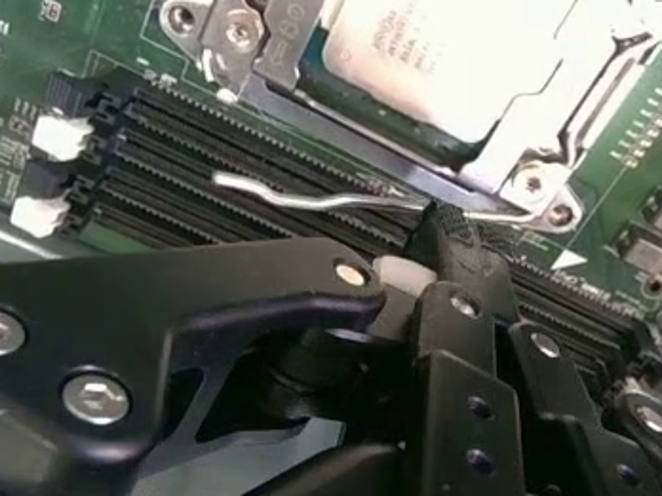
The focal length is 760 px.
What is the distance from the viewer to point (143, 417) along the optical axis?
71mm

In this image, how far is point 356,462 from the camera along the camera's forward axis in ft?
0.271

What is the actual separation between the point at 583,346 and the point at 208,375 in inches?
4.87

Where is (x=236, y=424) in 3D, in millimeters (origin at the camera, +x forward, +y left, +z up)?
(102, 13, -24)

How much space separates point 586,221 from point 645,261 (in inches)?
0.65

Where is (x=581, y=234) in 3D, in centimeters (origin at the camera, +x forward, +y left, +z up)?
(17.6, -6.0, 0.3)

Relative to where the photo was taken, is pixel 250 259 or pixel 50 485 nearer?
pixel 50 485

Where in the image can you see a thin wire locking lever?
(312, 202)

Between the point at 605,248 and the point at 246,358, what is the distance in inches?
4.18

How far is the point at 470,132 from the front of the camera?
160mm

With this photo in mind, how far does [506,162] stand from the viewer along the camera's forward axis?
0.164 m

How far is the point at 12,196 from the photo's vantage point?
189mm

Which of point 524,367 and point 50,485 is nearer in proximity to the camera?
point 50,485

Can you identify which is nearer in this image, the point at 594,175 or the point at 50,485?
the point at 50,485

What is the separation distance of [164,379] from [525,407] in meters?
0.053

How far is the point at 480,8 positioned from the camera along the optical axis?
14.8 centimetres

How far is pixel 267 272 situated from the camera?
10.2cm

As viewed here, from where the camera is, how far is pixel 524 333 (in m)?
0.123
